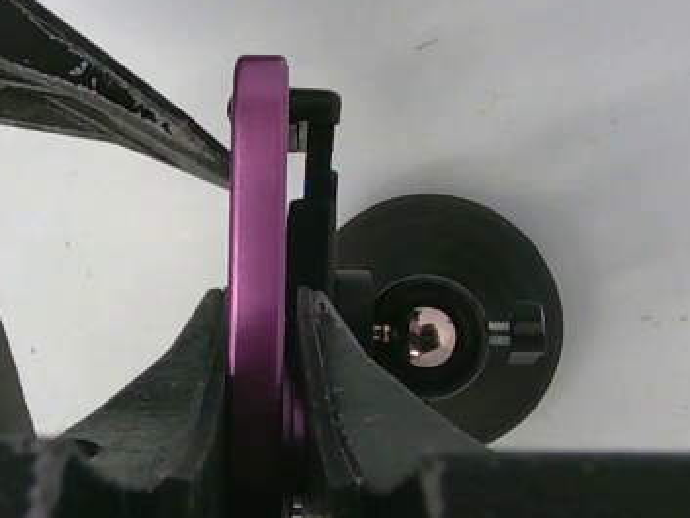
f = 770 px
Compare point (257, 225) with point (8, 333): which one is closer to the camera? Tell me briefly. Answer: Point (257, 225).
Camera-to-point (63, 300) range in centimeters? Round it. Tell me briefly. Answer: Looks like 36 cm.
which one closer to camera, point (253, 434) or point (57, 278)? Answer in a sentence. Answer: The closer one is point (253, 434).
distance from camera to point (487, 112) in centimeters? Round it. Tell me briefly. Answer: Close to 35 cm.
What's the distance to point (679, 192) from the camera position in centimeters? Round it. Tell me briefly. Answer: Roughly 35 cm from the viewpoint.
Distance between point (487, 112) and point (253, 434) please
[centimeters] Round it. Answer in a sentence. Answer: It's about 28 cm.
